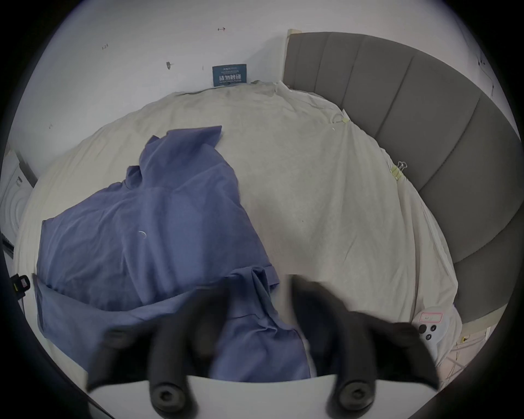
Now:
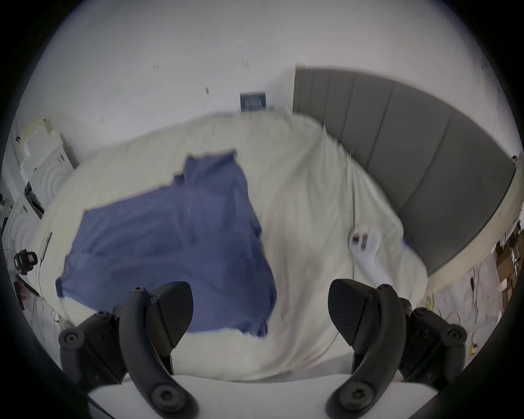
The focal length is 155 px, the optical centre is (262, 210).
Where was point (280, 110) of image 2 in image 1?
[268, 84]
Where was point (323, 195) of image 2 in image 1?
[384, 249]
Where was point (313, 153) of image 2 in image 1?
[346, 156]
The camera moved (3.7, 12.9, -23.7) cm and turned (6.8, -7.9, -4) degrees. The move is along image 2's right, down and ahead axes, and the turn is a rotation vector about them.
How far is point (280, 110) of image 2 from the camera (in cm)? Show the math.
In image 1: (268, 84)
Lens distortion: too large to triangulate
Depth by eye: about 100.0 cm
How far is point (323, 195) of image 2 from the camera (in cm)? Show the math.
In image 1: (384, 249)
Lens distortion: too large to triangulate
Depth by eye: about 38.0 cm
